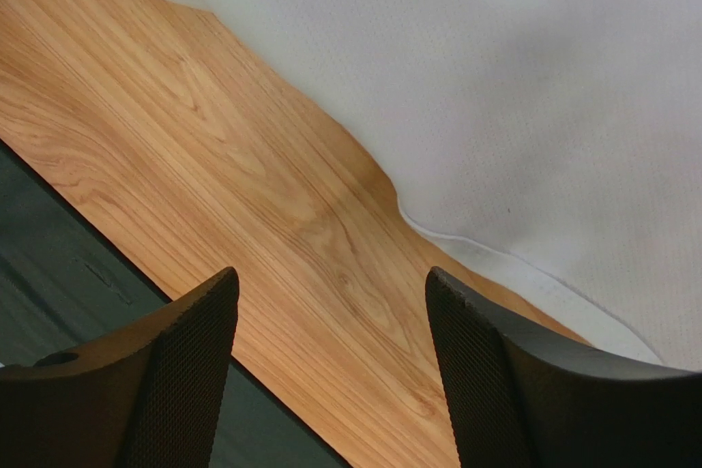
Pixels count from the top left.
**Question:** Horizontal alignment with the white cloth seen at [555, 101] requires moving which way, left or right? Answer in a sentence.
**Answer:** Aligning the TCP with the white cloth requires a shift to the right.

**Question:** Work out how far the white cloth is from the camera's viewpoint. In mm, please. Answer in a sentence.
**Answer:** The distance from the camera to the white cloth is 136 mm.

